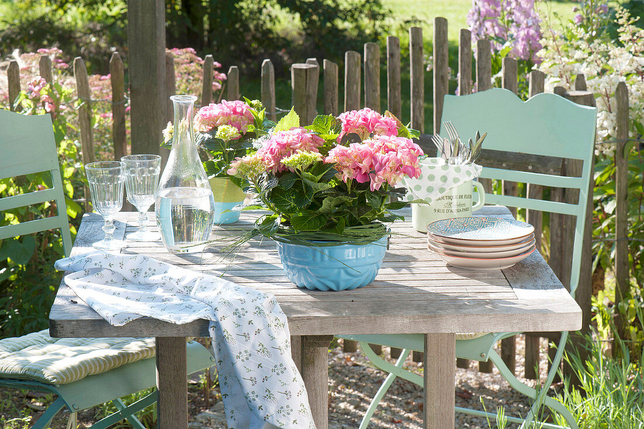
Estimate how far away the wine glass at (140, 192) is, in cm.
288.4
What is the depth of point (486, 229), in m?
2.853
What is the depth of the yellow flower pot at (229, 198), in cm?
303.5
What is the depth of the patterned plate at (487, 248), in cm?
276.1
